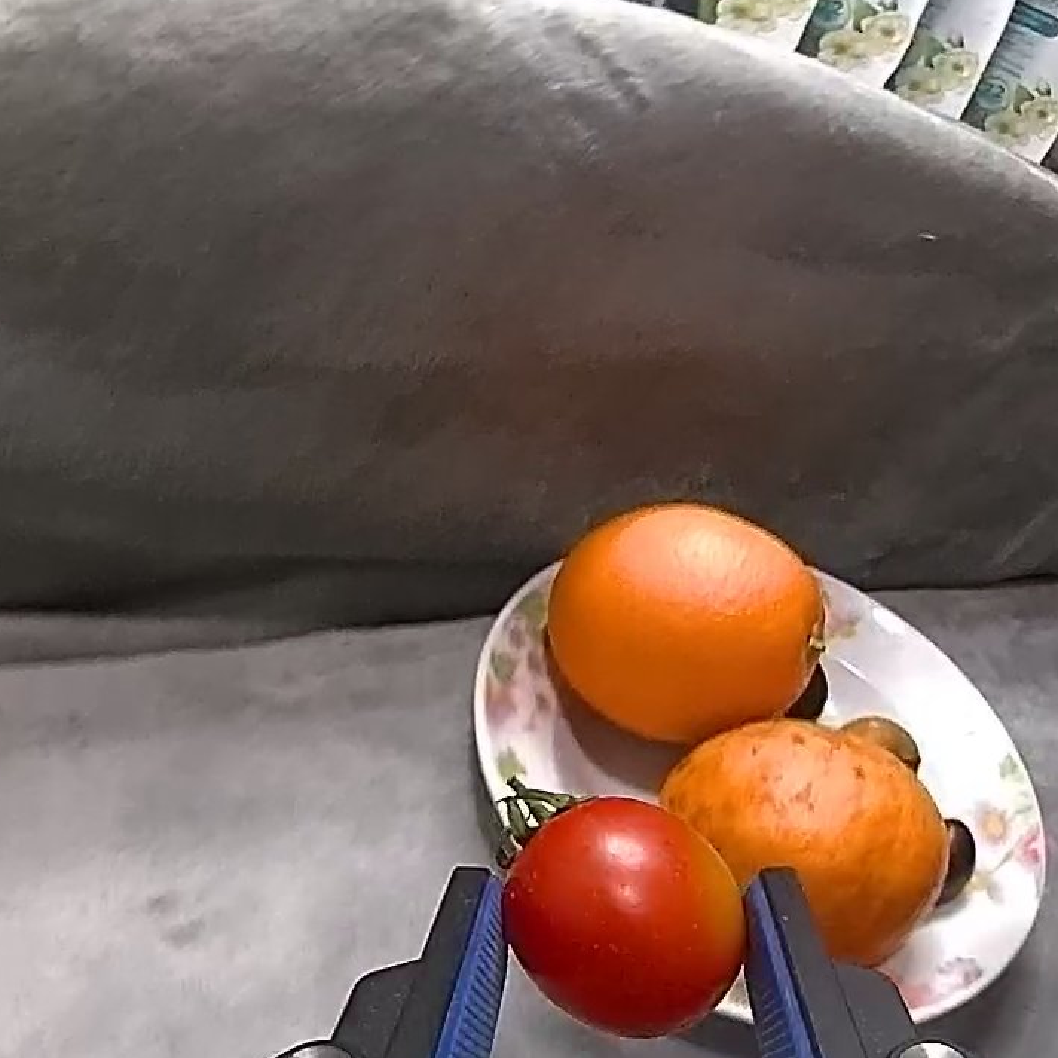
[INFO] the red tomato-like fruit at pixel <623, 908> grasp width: 3 centimetres.
